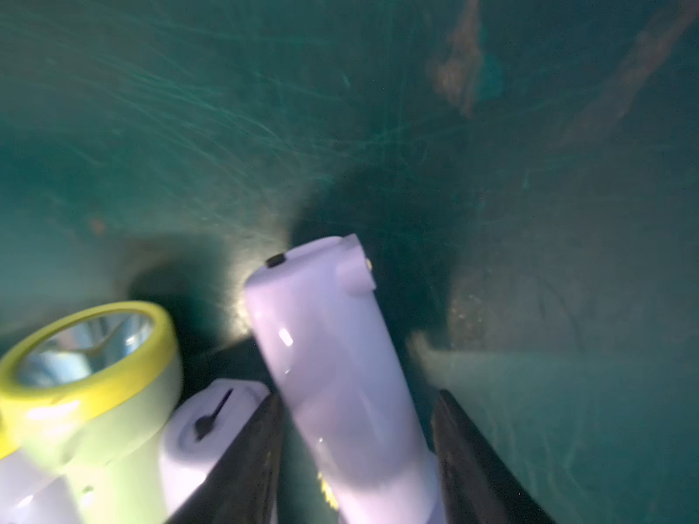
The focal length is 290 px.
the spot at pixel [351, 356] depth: 82mm
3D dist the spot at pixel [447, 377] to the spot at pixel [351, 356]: 58mm
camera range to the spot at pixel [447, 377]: 120mm
